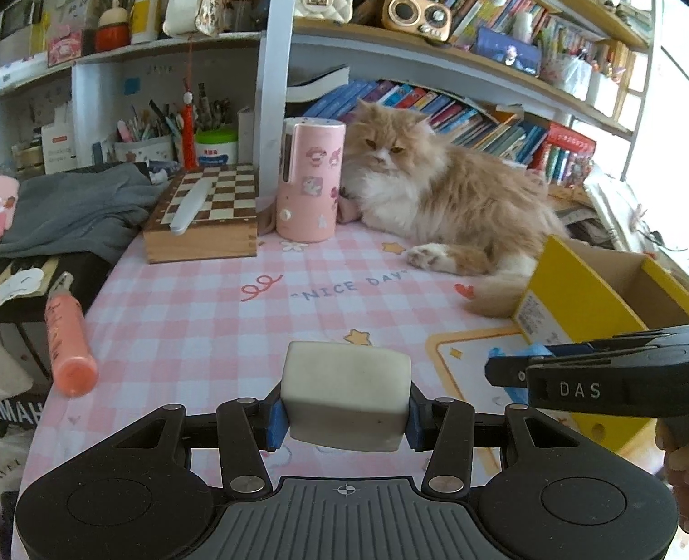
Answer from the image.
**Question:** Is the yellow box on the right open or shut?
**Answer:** Open

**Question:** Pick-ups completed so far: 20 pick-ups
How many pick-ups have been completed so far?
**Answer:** 20 pick-ups

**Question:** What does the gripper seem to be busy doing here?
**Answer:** Holding a pale block over the table

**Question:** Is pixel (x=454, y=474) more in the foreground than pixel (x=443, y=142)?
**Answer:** yes

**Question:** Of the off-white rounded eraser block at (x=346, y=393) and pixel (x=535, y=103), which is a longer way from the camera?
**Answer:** pixel (x=535, y=103)

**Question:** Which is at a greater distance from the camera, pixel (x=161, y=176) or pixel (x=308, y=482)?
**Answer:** pixel (x=161, y=176)

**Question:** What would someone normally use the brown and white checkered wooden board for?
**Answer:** Playing chess or checkers

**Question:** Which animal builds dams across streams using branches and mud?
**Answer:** The beaver

